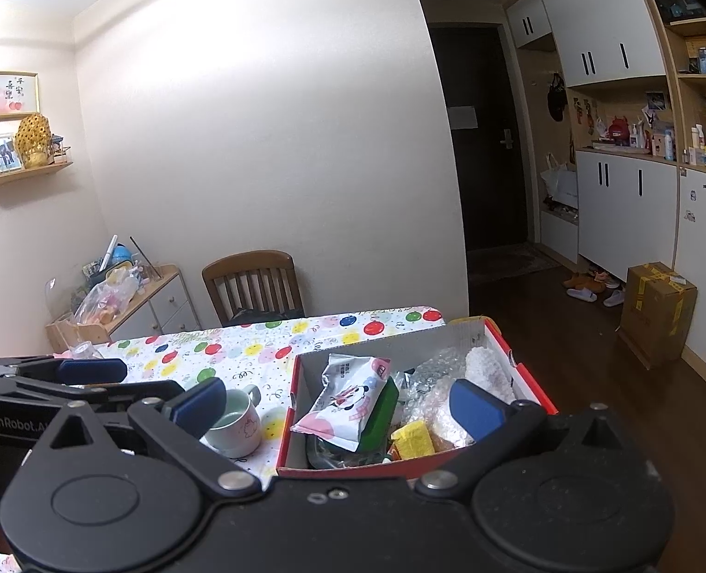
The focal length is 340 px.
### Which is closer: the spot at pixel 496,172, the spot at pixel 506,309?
The spot at pixel 506,309 is closer.

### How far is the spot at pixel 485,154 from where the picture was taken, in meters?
Depth: 2.71 metres.

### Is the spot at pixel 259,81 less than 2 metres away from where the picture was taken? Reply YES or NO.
YES

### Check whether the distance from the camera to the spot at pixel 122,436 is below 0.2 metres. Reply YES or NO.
YES

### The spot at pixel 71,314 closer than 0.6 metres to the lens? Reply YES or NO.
NO

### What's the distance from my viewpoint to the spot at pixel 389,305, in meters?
1.53 metres or so.

